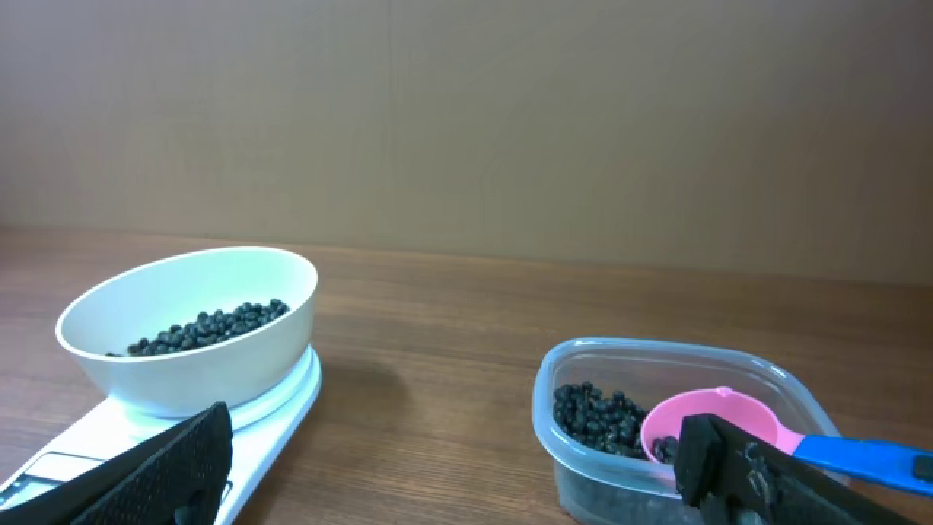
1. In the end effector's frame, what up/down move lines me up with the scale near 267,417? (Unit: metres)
down: 0.167 metres
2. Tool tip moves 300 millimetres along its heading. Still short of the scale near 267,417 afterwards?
nope
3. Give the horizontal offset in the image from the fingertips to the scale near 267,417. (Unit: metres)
left: 0.138 metres
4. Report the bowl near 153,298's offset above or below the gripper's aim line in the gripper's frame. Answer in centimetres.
down: 11.6 centimetres
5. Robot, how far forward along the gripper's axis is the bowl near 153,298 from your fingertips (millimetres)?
about 263 millimetres
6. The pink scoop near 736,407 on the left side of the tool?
nope
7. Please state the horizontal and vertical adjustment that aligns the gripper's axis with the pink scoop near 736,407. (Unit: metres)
right: 0.161 metres, down: 0.122 metres
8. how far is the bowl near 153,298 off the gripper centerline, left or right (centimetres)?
left: 25.4 centimetres
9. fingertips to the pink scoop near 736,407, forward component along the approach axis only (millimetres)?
about 145 millimetres
